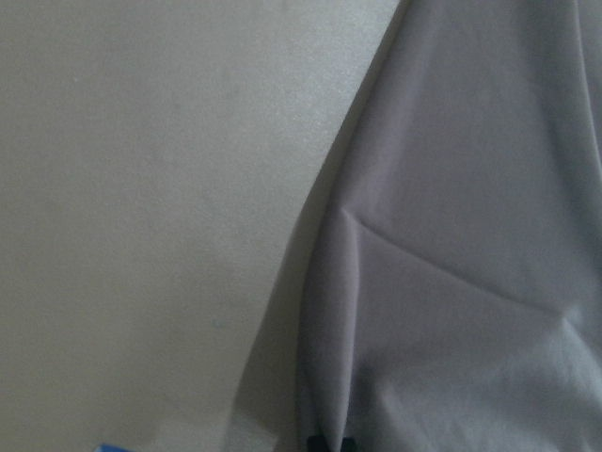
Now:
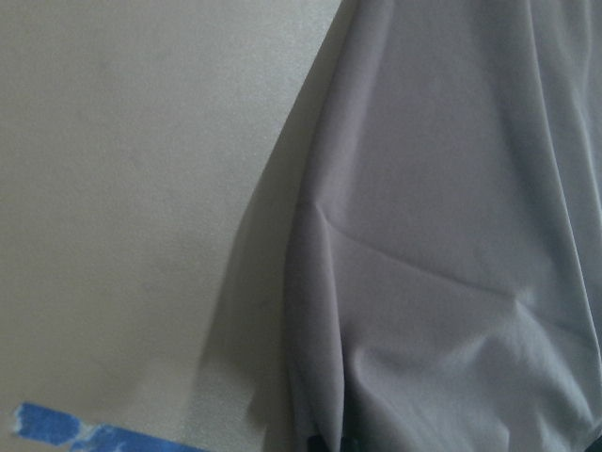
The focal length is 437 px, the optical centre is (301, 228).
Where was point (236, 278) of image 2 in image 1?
[280, 306]
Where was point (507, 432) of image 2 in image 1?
out of view
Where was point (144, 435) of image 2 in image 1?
out of view
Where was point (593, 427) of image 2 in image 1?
out of view
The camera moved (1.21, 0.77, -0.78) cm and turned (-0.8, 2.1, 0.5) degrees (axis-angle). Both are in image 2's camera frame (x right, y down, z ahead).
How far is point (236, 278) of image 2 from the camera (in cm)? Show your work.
In image 1: (280, 306)
Lens distortion: small
With the camera's turn undone = (280, 306) rotated by (0.8, -2.1, -0.5) degrees = (265, 300)
Disparity in x = 265 − 236 = 29 px
Pixels from centre = 265 − 301 = -36 px
Depth = (focal length × move right − pixels from centre × move ahead) ÷ disparity = (437 × 1.21 − (-36) × (-0.78)) ÷ 29 = (528.77 − 28.08) ÷ 29 = 500.69 ÷ 29 = 17.3 cm
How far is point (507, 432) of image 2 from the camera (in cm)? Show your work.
In image 1: out of view, so can't triangulate
Depth ≈ 27.0 cm
